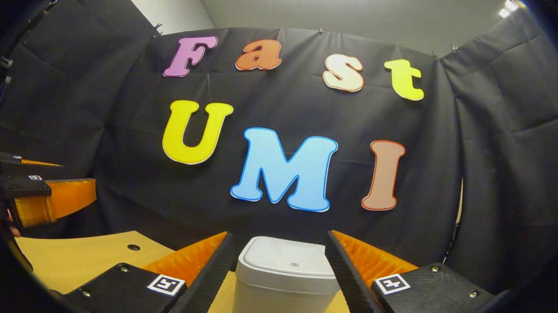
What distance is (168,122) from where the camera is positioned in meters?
0.75

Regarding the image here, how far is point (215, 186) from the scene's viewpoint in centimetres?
70.2

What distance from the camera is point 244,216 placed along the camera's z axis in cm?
67.5

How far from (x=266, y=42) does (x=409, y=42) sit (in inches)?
47.05

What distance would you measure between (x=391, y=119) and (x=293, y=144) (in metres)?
0.43

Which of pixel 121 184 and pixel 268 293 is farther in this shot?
pixel 121 184

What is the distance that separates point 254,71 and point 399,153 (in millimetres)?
731

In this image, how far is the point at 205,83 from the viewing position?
803mm

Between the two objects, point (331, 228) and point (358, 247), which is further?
point (331, 228)

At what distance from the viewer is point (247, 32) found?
873 mm

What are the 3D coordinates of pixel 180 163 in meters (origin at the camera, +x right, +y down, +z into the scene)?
(-0.392, 0.033, 0.725)

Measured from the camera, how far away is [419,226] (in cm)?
61.4

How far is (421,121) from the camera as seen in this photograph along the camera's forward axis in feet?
2.29

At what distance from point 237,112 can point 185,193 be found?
16.37 inches

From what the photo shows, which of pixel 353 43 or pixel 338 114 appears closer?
pixel 338 114

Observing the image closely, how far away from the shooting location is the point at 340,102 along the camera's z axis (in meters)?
0.74

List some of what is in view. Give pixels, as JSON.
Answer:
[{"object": "light wooden desktop", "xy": [83, 259]}, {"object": "small white plastic desktop bin", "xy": [282, 290]}]

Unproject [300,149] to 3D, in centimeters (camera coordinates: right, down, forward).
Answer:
(7.5, -2.6, 69.9)
